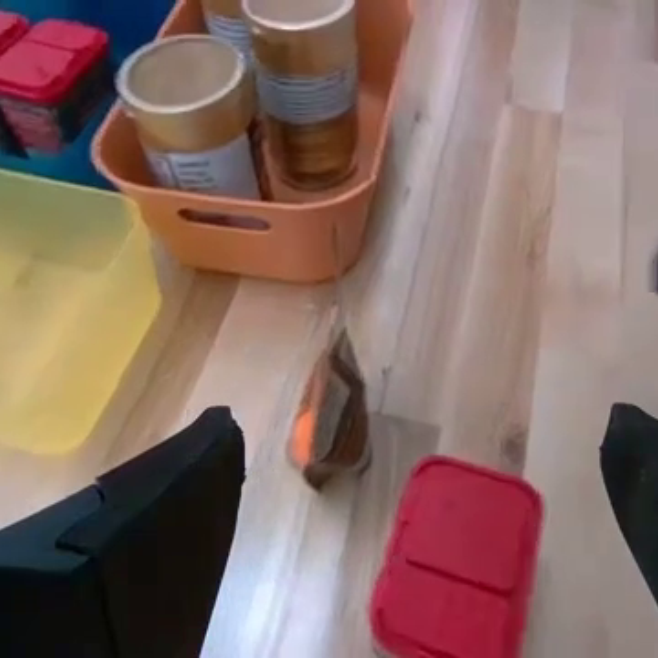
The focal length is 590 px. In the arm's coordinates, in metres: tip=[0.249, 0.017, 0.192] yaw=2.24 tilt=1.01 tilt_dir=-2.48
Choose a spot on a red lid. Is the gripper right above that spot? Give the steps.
Red lid: pixel (454, 591)
Spot straight below the gripper: (398, 589)
Error right in the image ≈ 0.018 m
Error up in the image ≈ 0.000 m
Image right, in the arm's axes = (cos(yaw), sin(yaw)) = (cos(2.24), sin(2.24)) = (-0.620, 0.784)
Image up, in the arm's axes = (-sin(yaw), cos(yaw)) = (-0.784, -0.620)
Move = error right * image right + error up * image up = 0.018 * (-0.620, 0.784) + 0.000 * (-0.784, -0.620) = (-0.011, 0.014) m
New position = tip + move = (0.249, 0.017) + (-0.011, 0.014) = (0.238, 0.031) m
Distance to move = sqrt((-0.011)^2 + 0.014^2) = 0.018 m
Lined up (within 0.02 m)? 0.018 < 0.02, so yes
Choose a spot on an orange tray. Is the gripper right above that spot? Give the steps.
Orange tray: pixel (286, 253)
Spot straight below the gripper: (398, 589)
Error right in the image ≈ -0.053 m
Error up in the image ≈ 0.177 m
Image right, in the arm's axes = (cos(yaw), sin(yaw)) = (cos(2.24), sin(2.24)) = (-0.620, 0.784)
Image up, in the arm's axes = (-sin(yaw), cos(yaw)) = (-0.784, -0.620)
Move = error right * image right + error up * image up = -0.053 * (-0.620, 0.784) + 0.177 * (-0.784, -0.620) = (-0.106, -0.151) m
New position = tip + move = (0.249, 0.017) + (-0.106, -0.151) = (0.143, -0.134) m
Distance to move = sqrt((-0.106)^2 + (-0.151)^2) = 0.184 m
Lined up (within 0.02 m)? 0.184 >= 0.02, so no
